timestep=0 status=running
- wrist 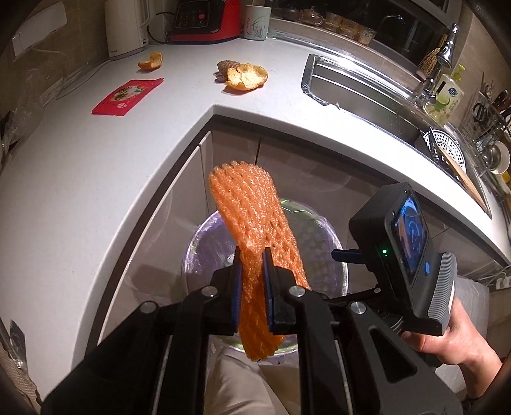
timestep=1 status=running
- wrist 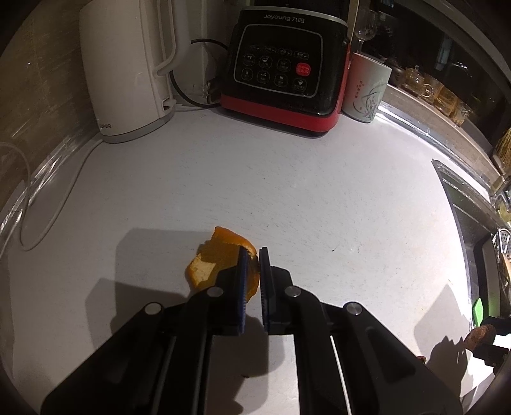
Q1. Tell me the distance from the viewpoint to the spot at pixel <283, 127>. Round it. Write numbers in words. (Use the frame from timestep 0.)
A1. Twenty-four centimetres.

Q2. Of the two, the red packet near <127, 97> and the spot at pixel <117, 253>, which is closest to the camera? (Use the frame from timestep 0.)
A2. The spot at pixel <117, 253>.

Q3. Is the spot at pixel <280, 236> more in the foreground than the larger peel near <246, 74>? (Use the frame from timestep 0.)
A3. Yes.

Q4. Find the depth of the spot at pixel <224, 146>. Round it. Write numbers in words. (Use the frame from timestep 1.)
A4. Twenty-five centimetres.

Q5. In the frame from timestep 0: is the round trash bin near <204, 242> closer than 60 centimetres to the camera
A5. Yes.

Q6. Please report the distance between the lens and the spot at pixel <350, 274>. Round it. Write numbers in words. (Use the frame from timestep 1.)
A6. Fifteen centimetres.

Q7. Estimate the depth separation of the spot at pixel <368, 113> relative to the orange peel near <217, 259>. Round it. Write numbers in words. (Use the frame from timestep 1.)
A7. Nineteen centimetres.

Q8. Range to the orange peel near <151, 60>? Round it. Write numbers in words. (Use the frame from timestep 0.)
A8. Thirty-one centimetres.

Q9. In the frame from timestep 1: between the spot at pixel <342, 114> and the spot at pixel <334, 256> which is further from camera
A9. The spot at pixel <342, 114>.

